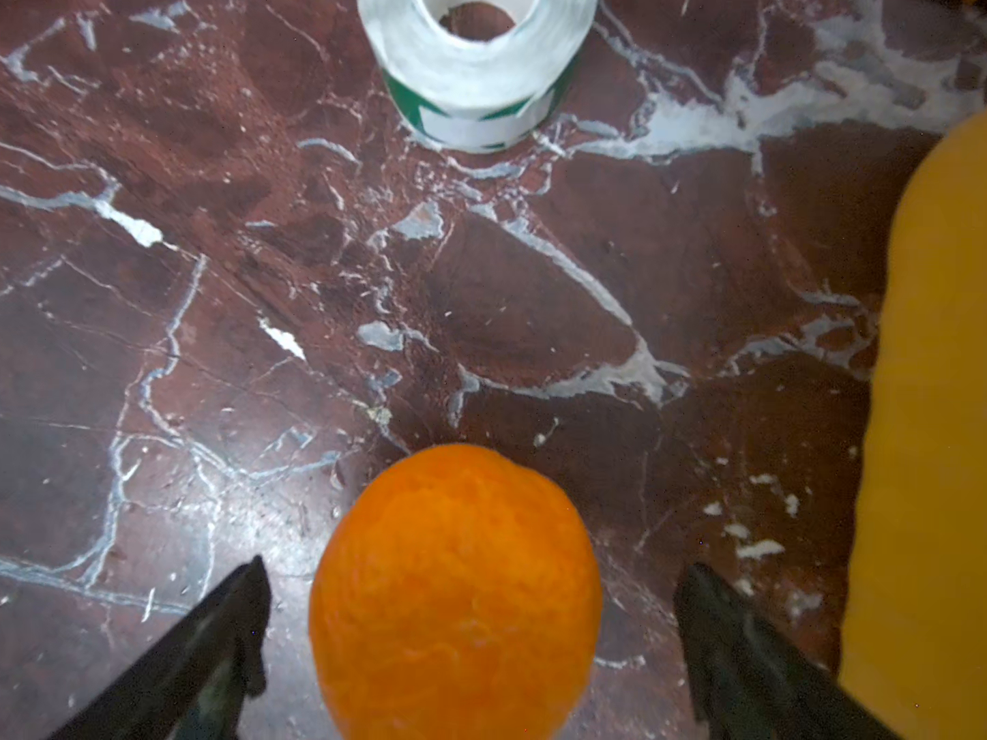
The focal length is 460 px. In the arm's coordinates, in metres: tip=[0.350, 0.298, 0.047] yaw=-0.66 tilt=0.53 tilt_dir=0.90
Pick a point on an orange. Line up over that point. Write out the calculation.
Orange: at (455, 601)
Spot straight below the gripper: (472, 587)
Error right in the picture ≈ -0.003 m
Error up in the picture ≈ 0.001 m
Picture right, in the arm's axes = (cos(yaw), sin(yaw)) = (cos(-0.66), sin(-0.66)) = (0.790, -0.613)
Picture up, in the arm's axes = (-sin(yaw), cos(yaw)) = (0.613, 0.790)
Move = error right · picture right + error up · picture up = -0.003 · (0.790, -0.613) + 0.001 · (0.613, 0.790) = (-0.002, 0.003) m
New position = tip + move = (0.350, 0.298) + (-0.002, 0.003) = (0.348, 0.301) m
Distance to move = √((-0.002)² + 0.003²) = 0.004 m
Lined up to begin with (within 0.02 m)? 0.004 < 0.02, so yes
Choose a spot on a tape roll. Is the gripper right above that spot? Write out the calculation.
Tape roll: at (474, 93)
Spot straight below the gripper: (472, 587)
Error right in the picture ≈ -0.001 m
Error up in the picture ≈ 0.099 m
Picture right, in the arm's axes = (cos(yaw), sin(yaw)) = (cos(-0.66), sin(-0.66)) = (0.790, -0.613)
Picture up, in the arm's axes = (-sin(yaw), cos(yaw)) = (0.613, 0.790)
Move = error right · picture right + error up · picture up = -0.001 · (0.790, -0.613) + 0.099 · (0.613, 0.790) = (0.060, 0.079) m
New position = tip + move = (0.350, 0.298) + (0.060, 0.079) = (0.410, 0.377) m
Distance to move = √(0.060² + 0.079²) = 0.099 m
Lined up (within 0.02 m)? 0.099 ≥ 0.02, so no
